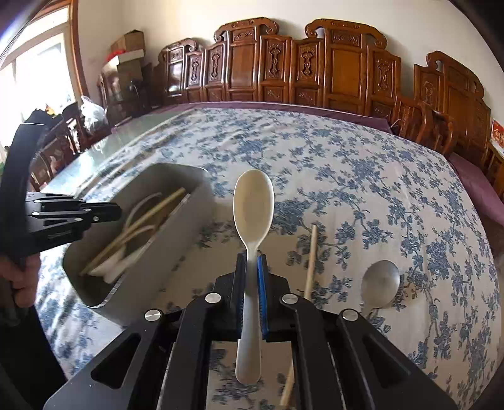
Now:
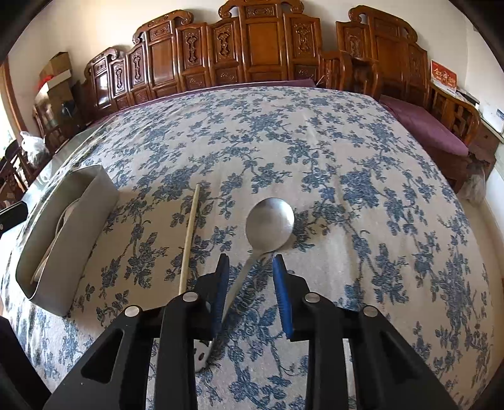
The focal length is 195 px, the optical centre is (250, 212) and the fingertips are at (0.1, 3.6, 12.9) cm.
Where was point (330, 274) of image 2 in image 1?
[412, 332]
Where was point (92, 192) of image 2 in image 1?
[195, 200]
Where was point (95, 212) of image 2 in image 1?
[192, 222]
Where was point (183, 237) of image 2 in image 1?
[303, 280]
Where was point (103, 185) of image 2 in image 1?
[207, 195]
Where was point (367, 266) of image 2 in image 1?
[433, 328]
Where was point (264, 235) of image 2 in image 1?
[381, 295]
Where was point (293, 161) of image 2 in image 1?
[394, 221]
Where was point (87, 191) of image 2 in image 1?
[191, 197]
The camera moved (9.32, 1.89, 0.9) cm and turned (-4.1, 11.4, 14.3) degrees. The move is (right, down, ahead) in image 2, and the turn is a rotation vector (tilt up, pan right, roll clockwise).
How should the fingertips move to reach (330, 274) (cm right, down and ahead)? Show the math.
Same point in image 1: (412, 332)
Lens distortion: too large to triangulate
Depth ≈ 14.3 cm
Right of the camera ≈ 6.5 cm
Down from the camera ≈ 5.0 cm
From the fingertips = (right, down, depth) - fingertips = (6.5, 5.0, 14.3) - (0.1, 3.6, 12.9) = (6.4, 1.4, 1.4) cm
Between the fingers? no
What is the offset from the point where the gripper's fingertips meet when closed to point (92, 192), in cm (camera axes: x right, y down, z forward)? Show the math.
Same point in image 1: (195, 200)
Lens distortion: too large to triangulate
Depth ≈ 18.0 cm
Right of the camera ≈ -19.7 cm
Down from the camera ≈ -2.5 cm
From the fingertips = (right, down, depth) - fingertips = (-19.7, -2.5, 18.0) - (0.1, 3.6, 12.9) = (-19.8, -6.1, 5.1) cm
Between the fingers? no
